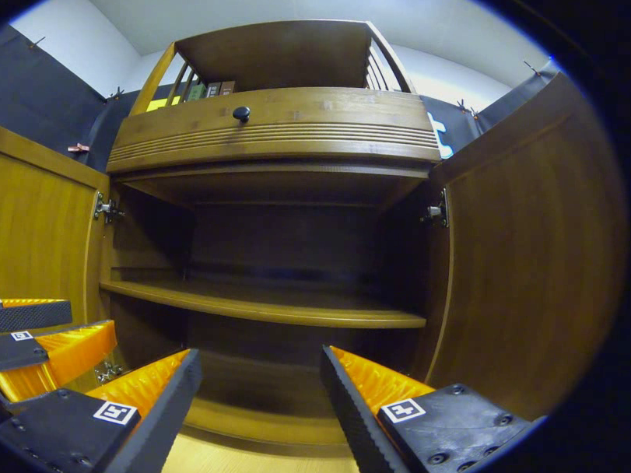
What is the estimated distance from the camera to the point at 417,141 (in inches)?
12.51

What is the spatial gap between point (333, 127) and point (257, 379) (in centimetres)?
65.5

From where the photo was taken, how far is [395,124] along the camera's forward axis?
32.5cm

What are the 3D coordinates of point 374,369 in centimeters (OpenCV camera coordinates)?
(3.5, 7.8, 11.3)

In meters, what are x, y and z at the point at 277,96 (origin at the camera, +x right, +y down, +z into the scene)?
(-0.048, -0.258, 0.345)

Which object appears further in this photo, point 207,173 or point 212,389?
point 212,389

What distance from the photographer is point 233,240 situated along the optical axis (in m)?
0.661

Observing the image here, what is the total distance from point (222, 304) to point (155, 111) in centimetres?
42.9

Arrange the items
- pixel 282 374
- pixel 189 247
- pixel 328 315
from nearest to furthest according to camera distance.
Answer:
pixel 328 315, pixel 282 374, pixel 189 247

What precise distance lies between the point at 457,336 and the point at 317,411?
1.252 feet

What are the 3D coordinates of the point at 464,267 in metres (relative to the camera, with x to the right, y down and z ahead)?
(0.173, 0.037, 0.247)

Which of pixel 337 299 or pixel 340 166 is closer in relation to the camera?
pixel 340 166

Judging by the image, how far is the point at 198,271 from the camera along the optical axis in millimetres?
642

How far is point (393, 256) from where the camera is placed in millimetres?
513

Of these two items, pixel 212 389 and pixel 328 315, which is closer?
pixel 328 315

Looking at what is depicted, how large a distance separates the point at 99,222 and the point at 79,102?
1060 millimetres

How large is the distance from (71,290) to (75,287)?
0.011m

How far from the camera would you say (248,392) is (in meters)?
0.465

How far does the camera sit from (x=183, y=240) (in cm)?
61.8

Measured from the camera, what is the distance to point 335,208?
0.675 metres

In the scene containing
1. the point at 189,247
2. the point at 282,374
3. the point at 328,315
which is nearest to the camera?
the point at 328,315

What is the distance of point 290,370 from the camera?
0.612 m

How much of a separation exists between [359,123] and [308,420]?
0.613 meters
